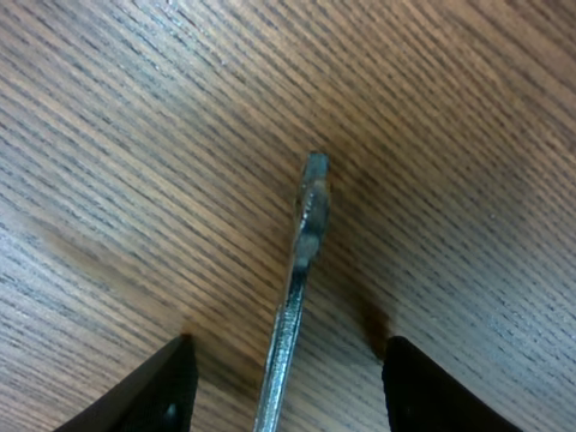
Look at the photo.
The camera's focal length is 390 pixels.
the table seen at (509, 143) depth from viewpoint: 89 mm.
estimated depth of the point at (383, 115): 86 mm.
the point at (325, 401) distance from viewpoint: 107 mm.
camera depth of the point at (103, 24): 79 mm.
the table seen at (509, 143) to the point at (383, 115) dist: 30 mm.
